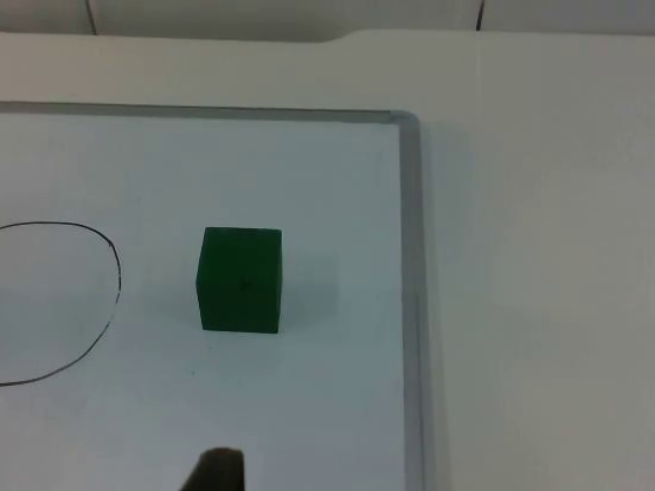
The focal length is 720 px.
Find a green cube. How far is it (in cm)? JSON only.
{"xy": [241, 279], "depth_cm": 42.4}
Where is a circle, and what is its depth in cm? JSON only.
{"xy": [15, 302], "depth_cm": 49.1}
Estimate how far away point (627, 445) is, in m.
0.41
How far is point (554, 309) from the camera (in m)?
0.47
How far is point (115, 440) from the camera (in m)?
0.42
